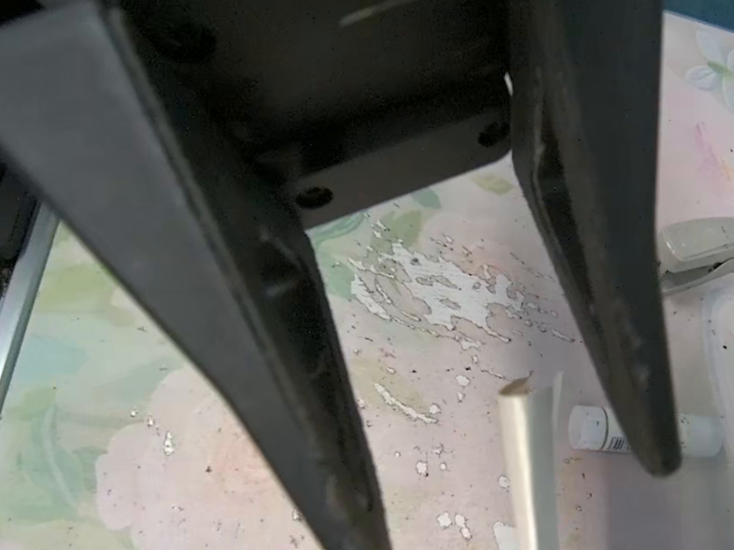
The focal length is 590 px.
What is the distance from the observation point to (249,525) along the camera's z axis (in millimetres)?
309

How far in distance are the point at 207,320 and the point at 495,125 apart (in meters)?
0.08

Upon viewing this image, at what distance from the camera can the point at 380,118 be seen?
0.417 ft

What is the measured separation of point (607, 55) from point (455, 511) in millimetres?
279

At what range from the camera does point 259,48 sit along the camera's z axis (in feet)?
0.34

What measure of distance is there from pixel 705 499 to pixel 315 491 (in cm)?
34.0

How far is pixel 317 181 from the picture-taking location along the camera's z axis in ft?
0.43

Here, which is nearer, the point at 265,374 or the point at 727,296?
the point at 265,374

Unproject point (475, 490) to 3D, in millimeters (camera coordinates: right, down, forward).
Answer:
(60, 114, 320)

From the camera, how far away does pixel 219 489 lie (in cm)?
31.9

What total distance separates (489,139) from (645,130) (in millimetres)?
59

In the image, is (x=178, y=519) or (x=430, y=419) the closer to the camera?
(x=178, y=519)

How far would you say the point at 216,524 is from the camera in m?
0.31

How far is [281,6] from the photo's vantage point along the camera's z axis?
9.6cm

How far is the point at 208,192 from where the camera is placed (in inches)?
3.44

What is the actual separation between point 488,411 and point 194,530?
0.16 m

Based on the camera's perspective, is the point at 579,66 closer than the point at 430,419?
Yes

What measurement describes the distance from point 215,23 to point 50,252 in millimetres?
325

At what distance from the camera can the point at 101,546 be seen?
0.30 meters

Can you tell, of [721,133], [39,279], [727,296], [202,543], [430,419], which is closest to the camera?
[202,543]

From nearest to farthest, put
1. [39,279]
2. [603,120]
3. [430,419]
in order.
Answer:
[603,120] → [430,419] → [39,279]

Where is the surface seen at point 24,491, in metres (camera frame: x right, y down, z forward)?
(-0.151, 0.097, 0.317)

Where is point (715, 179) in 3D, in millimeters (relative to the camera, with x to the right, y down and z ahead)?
(296, -82, 471)
